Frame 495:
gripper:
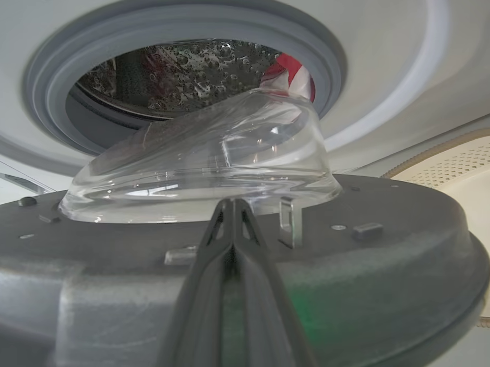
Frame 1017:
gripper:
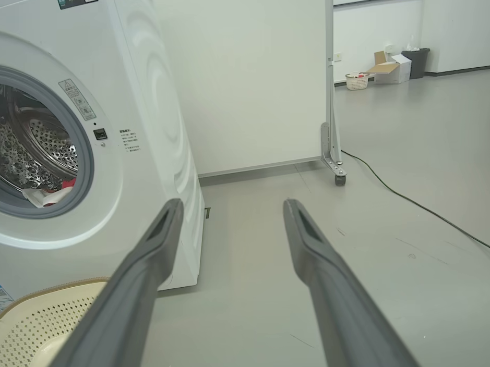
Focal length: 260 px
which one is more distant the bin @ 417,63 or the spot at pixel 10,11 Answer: bin @ 417,63
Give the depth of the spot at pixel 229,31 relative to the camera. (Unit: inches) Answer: 38.6
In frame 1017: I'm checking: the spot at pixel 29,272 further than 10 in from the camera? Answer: yes
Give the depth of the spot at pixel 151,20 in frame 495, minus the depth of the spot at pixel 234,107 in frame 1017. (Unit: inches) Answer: -37.5
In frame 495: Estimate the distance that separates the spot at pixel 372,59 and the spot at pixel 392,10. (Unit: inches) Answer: 1.8
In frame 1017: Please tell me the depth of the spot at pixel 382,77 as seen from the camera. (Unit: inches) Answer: 122.5
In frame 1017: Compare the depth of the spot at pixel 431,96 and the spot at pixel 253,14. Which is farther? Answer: spot at pixel 431,96
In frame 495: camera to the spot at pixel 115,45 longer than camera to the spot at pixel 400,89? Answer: no
